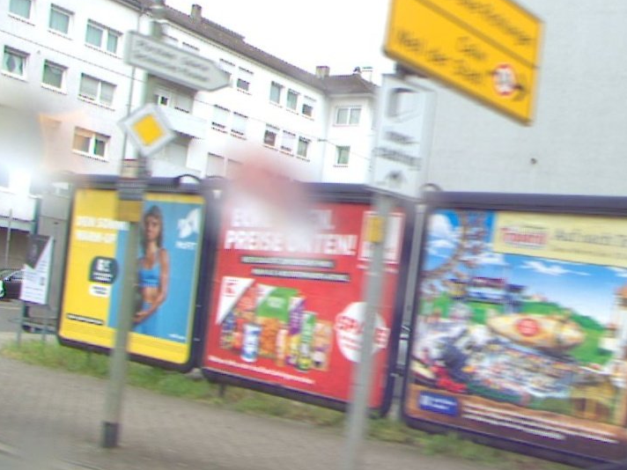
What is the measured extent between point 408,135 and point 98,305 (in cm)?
966

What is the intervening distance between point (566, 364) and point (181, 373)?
667cm

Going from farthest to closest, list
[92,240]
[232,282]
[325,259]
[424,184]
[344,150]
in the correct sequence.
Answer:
[344,150]
[92,240]
[232,282]
[325,259]
[424,184]

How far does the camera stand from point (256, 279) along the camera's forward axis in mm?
12896

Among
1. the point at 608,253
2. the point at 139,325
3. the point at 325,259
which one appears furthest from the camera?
the point at 139,325

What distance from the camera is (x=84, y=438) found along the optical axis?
9.57 meters

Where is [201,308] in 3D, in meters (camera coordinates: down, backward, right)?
(1.09, -13.68, -1.67)

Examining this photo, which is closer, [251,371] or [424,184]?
[424,184]

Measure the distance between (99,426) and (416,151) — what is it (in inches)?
213

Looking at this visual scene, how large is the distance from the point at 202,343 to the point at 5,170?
1474 inches

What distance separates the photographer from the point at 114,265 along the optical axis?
15316mm

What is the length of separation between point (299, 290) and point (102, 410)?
2954 mm

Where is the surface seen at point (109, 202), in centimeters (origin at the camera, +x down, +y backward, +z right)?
(-46, -1563, -333)

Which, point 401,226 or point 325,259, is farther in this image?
point 325,259

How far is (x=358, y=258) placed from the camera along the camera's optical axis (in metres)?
11.6

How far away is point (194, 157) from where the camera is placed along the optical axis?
185ft

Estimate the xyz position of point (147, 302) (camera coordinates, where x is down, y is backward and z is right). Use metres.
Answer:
(1.07, -14.59, -2.59)

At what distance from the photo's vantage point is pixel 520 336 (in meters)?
9.70

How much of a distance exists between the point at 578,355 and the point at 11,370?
9835 mm

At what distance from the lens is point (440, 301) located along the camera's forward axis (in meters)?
10.6

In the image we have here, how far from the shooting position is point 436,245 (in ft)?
35.2

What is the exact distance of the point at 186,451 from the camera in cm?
920
